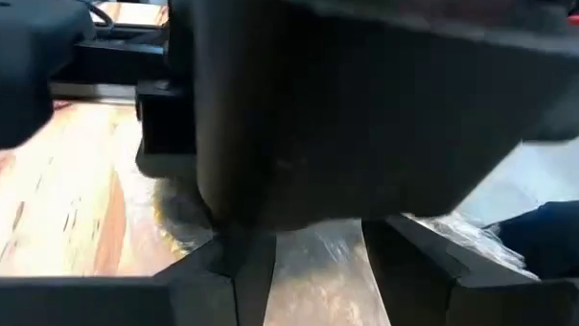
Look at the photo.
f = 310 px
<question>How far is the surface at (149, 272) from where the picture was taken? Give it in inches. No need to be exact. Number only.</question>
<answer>8</answer>
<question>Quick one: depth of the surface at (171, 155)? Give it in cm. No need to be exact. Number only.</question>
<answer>11</answer>
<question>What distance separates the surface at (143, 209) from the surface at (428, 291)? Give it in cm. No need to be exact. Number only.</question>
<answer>22</answer>
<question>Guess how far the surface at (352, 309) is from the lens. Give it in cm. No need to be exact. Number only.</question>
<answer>20</answer>
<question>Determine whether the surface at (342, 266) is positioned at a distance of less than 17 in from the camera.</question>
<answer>yes</answer>
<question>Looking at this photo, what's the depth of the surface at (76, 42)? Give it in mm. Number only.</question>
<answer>101</answer>
